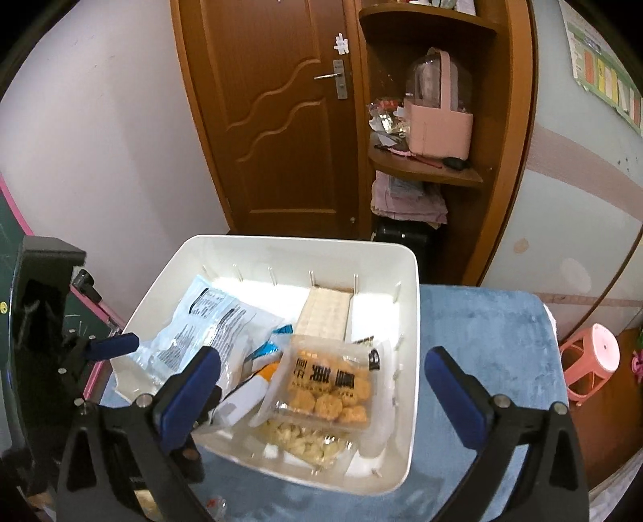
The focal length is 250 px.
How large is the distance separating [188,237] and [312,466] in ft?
4.15

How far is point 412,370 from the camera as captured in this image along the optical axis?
17.7cm

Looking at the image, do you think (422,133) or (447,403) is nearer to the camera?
(447,403)

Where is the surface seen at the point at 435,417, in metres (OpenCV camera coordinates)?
(0.118, 0.146, 0.205)

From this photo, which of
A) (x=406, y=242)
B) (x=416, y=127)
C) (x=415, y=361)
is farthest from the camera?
(x=406, y=242)

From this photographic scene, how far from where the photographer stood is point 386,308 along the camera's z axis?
0.31m

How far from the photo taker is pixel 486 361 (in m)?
0.23

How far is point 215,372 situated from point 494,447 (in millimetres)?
110

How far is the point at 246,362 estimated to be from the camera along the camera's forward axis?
0.24 m

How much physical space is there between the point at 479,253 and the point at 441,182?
0.702ft

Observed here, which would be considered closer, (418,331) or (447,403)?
(447,403)

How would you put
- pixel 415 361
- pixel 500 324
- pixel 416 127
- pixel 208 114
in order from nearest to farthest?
pixel 415 361
pixel 500 324
pixel 416 127
pixel 208 114

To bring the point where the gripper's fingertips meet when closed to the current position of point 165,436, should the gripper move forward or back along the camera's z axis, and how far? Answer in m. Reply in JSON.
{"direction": "back", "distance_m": 0.076}

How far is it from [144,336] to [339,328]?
0.797ft

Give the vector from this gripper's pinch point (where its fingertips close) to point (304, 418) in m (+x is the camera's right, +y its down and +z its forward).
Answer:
(-0.014, 0.072, 0.036)

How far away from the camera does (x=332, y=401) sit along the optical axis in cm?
17.4

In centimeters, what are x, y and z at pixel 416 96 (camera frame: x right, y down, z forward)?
(24.5, -46.4, 47.0)

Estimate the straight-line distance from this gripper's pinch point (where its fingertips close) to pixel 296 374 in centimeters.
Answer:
7.9

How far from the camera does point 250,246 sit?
1.027 feet

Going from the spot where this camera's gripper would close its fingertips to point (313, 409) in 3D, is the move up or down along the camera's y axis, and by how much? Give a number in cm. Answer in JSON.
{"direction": "down", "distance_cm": 6.5}

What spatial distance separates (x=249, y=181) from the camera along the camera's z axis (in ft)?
4.17

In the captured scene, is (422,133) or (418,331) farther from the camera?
(422,133)

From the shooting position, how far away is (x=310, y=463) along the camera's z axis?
175mm

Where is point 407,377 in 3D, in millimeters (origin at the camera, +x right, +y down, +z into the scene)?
(72, 85, 185)

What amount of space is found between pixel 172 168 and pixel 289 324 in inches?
43.69

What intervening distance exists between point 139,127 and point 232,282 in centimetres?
96.5

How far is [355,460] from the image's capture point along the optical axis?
18.7cm
